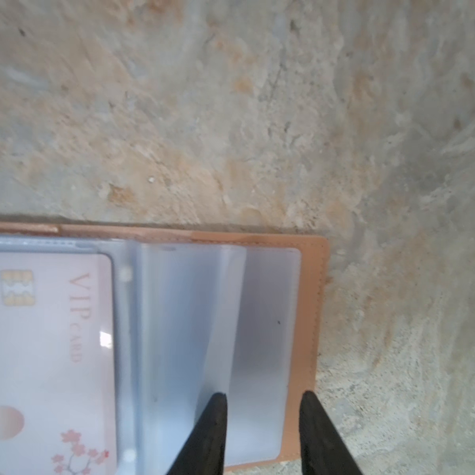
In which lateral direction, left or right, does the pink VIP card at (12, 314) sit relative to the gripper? It's left for the pink VIP card at (12, 314).
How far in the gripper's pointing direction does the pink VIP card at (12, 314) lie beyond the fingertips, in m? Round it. It's 0.01 m.
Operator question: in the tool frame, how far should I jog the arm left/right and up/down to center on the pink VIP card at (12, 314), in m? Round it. Shift 0.09 m to the left and 0.03 m up.
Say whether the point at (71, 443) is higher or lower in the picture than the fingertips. In the picture, the point at (71, 443) appears lower than the fingertips.
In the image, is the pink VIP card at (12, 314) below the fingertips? No.
